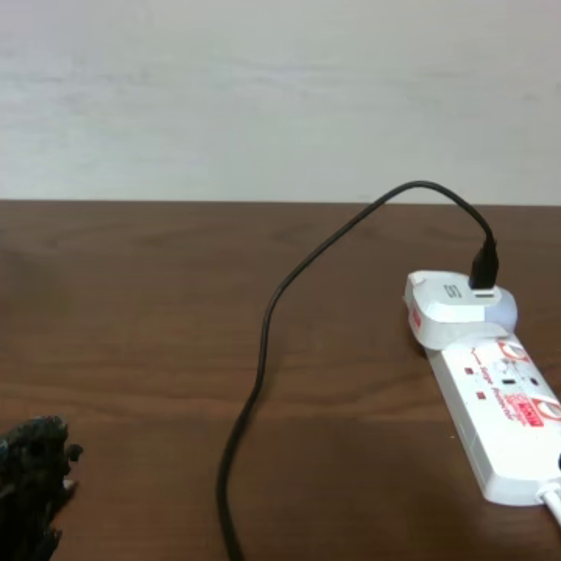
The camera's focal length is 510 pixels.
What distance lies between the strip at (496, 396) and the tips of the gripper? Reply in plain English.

The distance separating the strip at (496, 396) from the fingertips is 9.5 in.

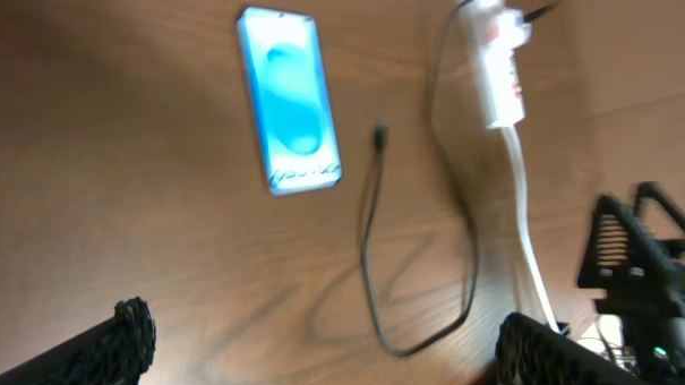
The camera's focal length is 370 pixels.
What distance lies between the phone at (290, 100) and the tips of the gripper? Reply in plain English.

The distance separating the phone at (290, 100) from the fingertips is 10.2 in.

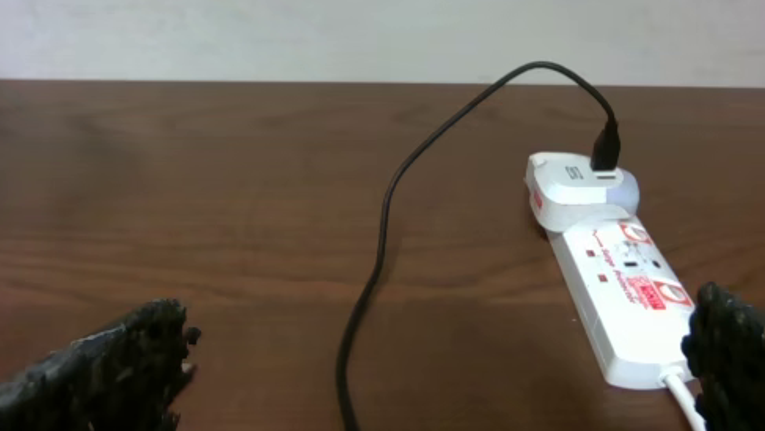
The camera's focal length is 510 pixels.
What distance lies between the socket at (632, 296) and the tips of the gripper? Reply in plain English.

The distance separating the socket at (632, 296) from the fingertips is 9.2 in.

